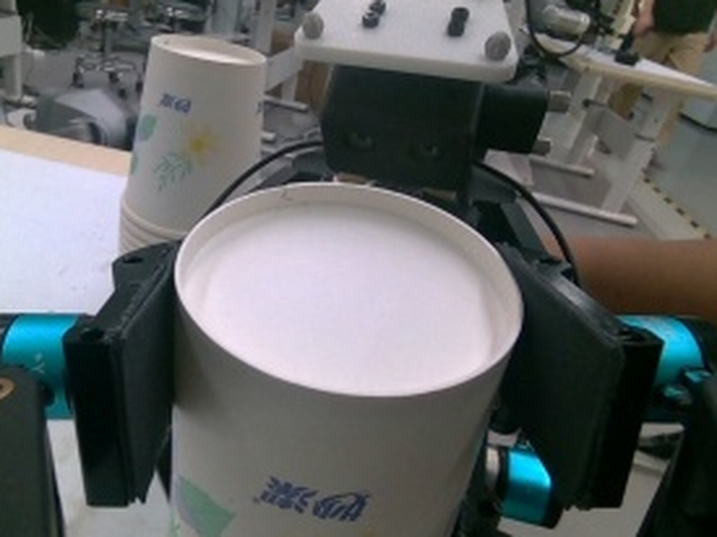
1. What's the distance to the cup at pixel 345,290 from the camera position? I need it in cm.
Approximately 8.4cm.
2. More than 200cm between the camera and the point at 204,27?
Yep
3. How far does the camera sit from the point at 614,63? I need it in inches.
Estimated at 102.1in.
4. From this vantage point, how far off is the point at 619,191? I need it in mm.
2855mm or so.
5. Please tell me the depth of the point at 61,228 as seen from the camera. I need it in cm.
It's 41.8cm away.
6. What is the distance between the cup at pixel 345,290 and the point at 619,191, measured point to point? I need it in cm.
Approximately 304.9cm.
